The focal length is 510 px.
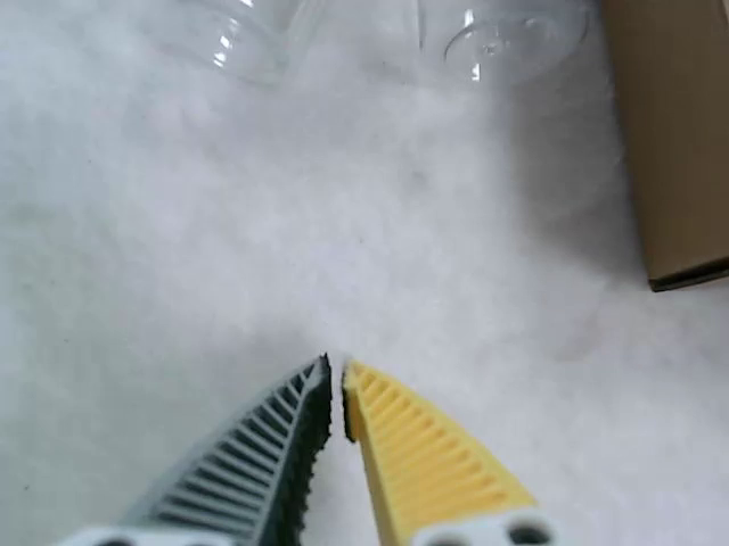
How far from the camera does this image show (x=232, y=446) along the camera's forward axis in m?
0.10

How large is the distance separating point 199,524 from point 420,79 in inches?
5.99

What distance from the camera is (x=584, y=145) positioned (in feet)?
0.56

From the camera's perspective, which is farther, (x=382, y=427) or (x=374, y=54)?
(x=374, y=54)

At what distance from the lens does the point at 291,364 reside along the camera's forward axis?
0.17 m

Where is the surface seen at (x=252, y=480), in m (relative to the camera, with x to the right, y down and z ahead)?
(-0.020, 0.036, 0.091)

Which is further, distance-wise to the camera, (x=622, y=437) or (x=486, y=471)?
(x=622, y=437)

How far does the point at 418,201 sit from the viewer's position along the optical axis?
17.4cm

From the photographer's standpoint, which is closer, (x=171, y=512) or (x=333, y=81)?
(x=171, y=512)

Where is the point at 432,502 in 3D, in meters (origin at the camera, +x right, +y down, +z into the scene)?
(0.011, 0.038, 0.086)

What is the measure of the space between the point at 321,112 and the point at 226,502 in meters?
0.14

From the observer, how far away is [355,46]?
182mm

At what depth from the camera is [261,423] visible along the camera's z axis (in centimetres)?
10.3

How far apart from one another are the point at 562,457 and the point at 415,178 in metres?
0.10

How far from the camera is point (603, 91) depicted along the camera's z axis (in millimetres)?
172

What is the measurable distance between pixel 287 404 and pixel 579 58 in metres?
0.15

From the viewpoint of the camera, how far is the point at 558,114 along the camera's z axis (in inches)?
6.81

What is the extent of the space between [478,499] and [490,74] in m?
0.14

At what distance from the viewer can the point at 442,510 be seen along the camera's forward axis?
0.276ft

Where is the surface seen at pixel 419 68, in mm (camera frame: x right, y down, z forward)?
(18, -71, 179)
